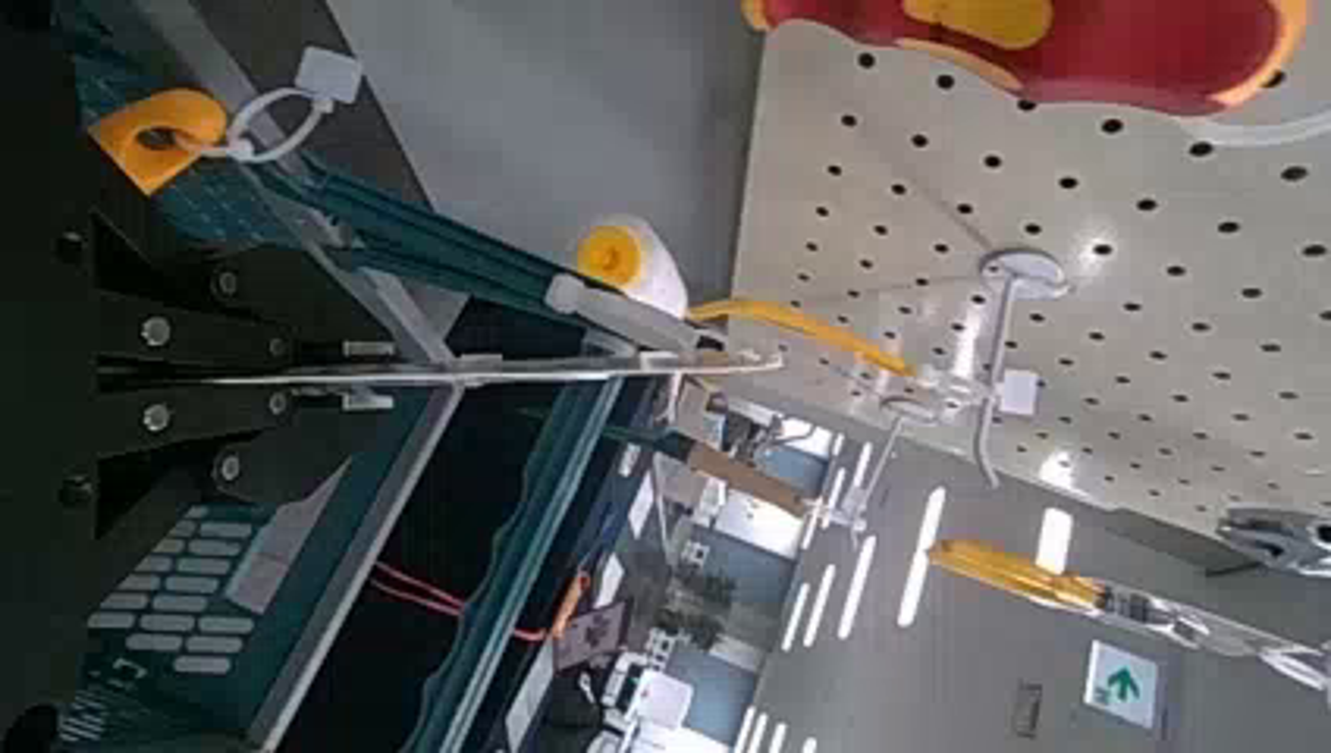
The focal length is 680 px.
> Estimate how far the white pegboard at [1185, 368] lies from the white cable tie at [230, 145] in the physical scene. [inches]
15.7 inches
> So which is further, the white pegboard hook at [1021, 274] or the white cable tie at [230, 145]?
the white pegboard hook
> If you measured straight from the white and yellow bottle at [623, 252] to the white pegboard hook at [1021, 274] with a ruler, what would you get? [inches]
7.2 inches
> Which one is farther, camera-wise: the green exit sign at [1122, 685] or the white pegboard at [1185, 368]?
the green exit sign
